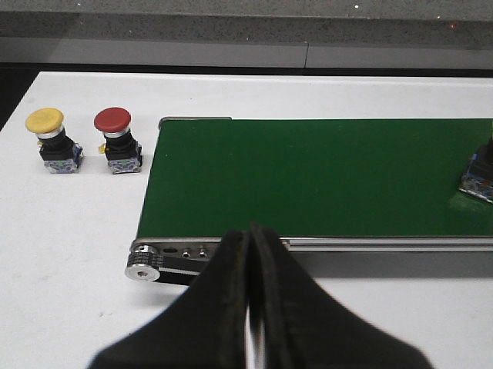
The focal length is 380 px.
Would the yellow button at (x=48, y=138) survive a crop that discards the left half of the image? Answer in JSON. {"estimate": "no"}
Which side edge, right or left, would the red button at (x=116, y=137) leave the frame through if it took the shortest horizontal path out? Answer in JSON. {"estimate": "left"}
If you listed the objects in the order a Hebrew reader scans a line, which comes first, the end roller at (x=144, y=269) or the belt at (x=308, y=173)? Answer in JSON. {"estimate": "the belt"}
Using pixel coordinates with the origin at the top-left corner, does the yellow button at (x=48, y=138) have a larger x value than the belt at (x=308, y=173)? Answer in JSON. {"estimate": "no"}
